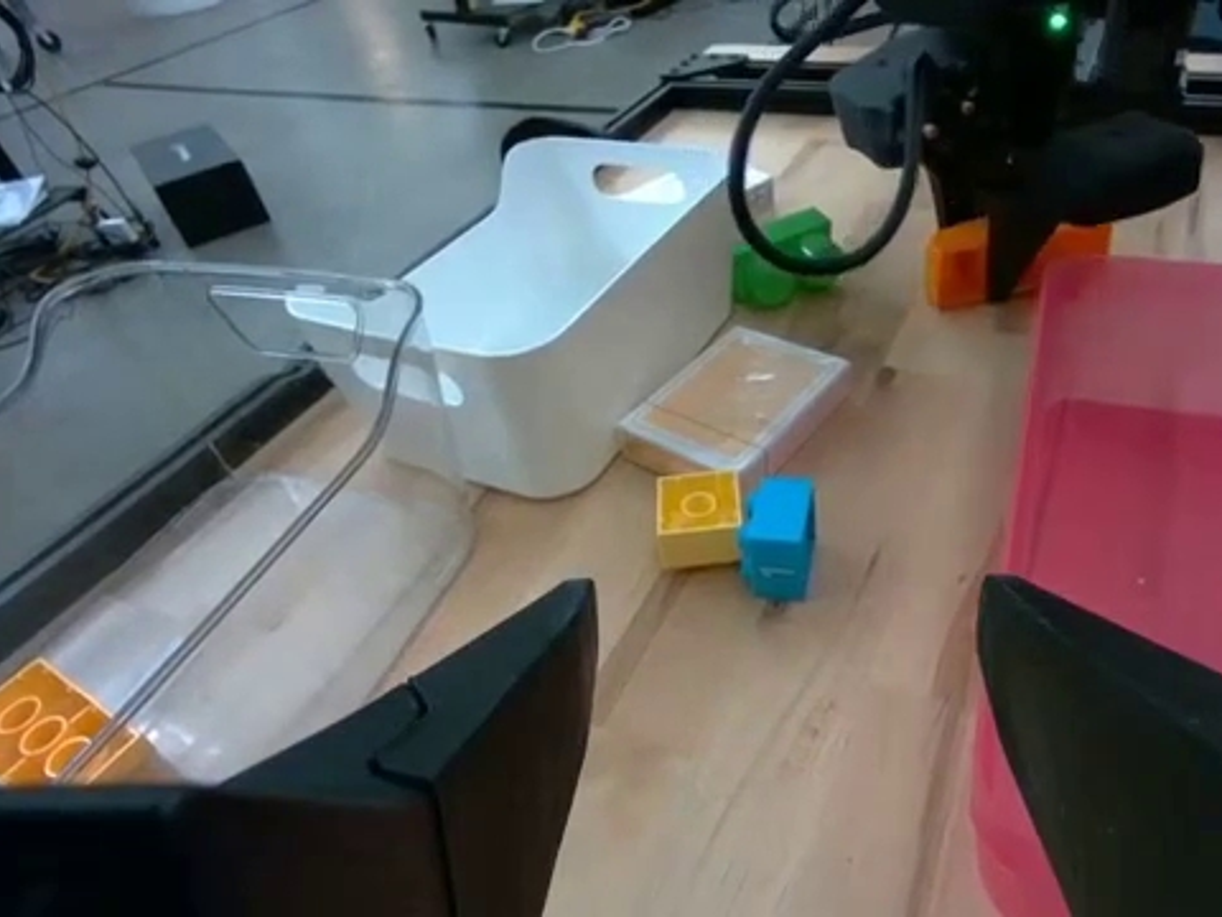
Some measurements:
(1) if the fingers only open to 1 centimetre, is the small blue plastic brick seen at (780, 518) too wide for them?
Solution: Yes
(2) From the yellow brick seen at (701, 510) to the small blue plastic brick seen at (780, 518): what is the 3D move in camera-relative left/right, up/down and forward/back? Answer in cm.
Solution: right by 2.8, then down by 0.1, then back by 2.4
